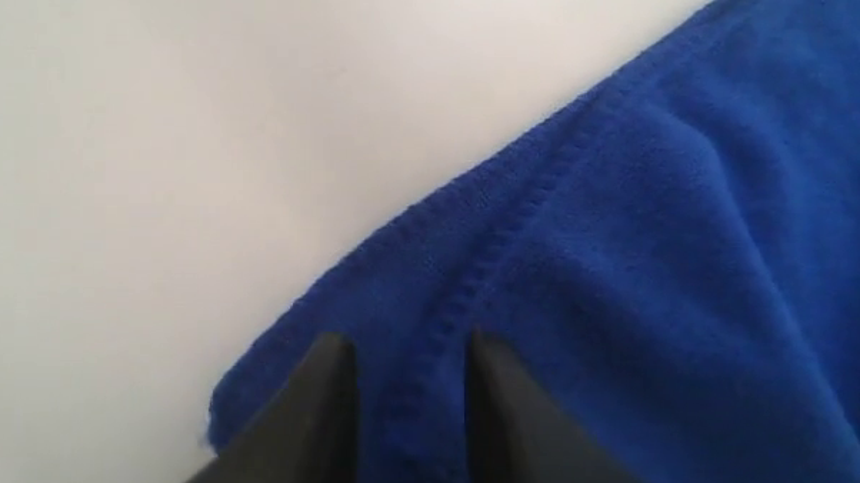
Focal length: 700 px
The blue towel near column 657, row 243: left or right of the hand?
Should be right.
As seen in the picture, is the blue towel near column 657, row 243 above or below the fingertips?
In the picture, the blue towel near column 657, row 243 is above the fingertips.
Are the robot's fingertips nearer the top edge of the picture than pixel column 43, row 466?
Yes.
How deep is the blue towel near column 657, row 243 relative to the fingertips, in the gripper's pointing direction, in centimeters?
The blue towel near column 657, row 243: 4.4 cm.
